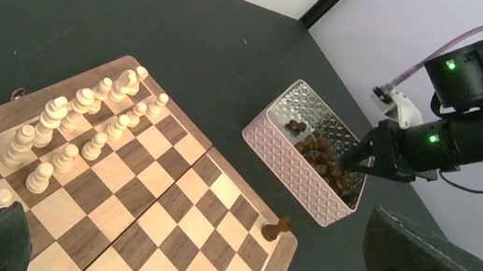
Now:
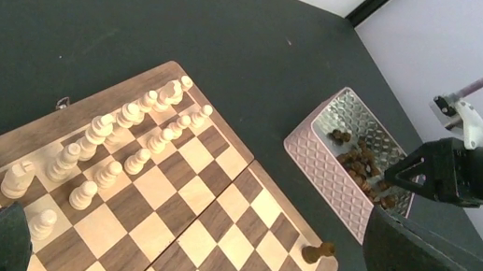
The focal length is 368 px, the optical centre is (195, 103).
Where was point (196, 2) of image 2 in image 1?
[152, 3]
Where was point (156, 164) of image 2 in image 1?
[114, 151]
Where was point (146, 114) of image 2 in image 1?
[102, 103]
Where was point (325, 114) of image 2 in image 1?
[282, 107]
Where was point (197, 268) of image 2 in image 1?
[158, 247]
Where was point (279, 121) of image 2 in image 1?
[237, 112]
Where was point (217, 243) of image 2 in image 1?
[177, 223]
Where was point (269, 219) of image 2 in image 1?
[228, 200]
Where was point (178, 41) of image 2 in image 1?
[135, 39]
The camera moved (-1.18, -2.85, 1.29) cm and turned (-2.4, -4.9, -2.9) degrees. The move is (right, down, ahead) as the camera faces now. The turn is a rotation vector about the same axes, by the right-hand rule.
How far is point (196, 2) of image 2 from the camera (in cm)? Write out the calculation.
Same point in image 1: (152, 3)
Lens distortion: small
Without the rotation = (152, 3) rotated by (2.4, 4.9, 2.9) degrees = (189, -14)
Shift in y = -14 - 2 = -16 px
Pixels from centre = -14 - 103 = -117 px
Depth = (focal length · move down - pixels from centre · move ahead) / shift = (368 · (-2.85) - (-117) · 1.29) / (-16) = (-1048.8 - (-150.93)) / (-16) = -897.87 / (-16) = 56.1 cm
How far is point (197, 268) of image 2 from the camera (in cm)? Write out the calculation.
Same point in image 1: (158, 247)
Lens distortion: small
Without the rotation = (158, 247) rotated by (2.4, 4.9, 2.9) degrees = (183, 228)
Shift in y = 228 - 268 = -40 px
Pixels from centre = 228 - 103 = 125 px
Depth = (focal length · move down - pixels from centre · move ahead) / shift = (368 · (-2.85) - 125 · 1.29) / (-40) = (-1048.8 - 161.25) / (-40) = -1210.05 / (-40) = 30.3 cm
